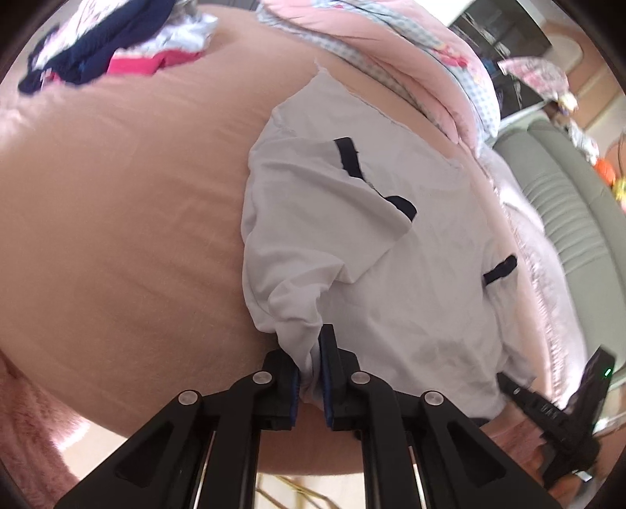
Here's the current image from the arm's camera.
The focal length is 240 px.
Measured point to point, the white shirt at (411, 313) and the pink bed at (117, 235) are 20.8 centimeters apart.
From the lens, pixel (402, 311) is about 17.1 centimeters away.
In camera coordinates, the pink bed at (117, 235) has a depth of 10.4 centimeters.
